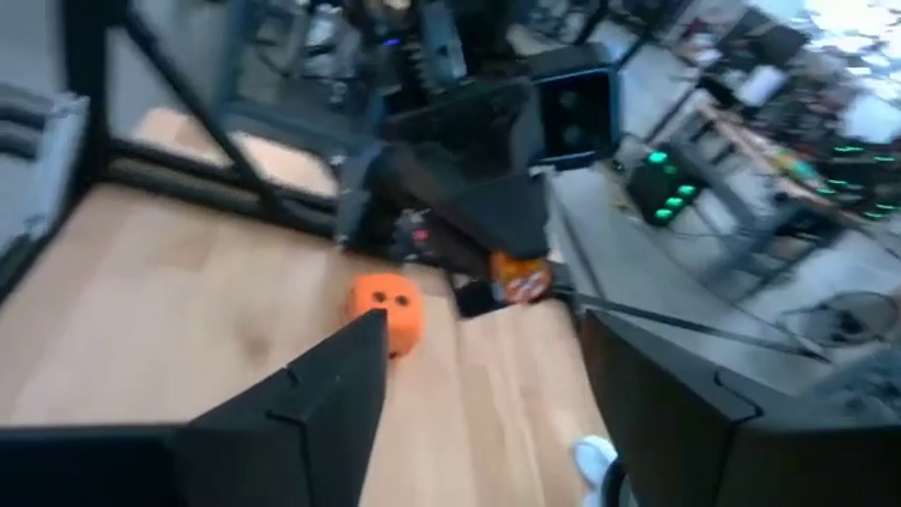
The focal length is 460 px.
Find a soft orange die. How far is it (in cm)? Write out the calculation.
Position in the image: (386, 290)
Endpoints: (358, 278), (419, 335)
Size in pixels = sqrt((419 - 358)**2 + (335 - 278)**2) = 83 px
True size ~ 9.9 cm
Distance = focal length * true size / size in pixels = 460 * 9.9 / 83 = 54.9 cm
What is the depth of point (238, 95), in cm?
197.2
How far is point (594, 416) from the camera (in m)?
0.670
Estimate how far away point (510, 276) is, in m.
0.163
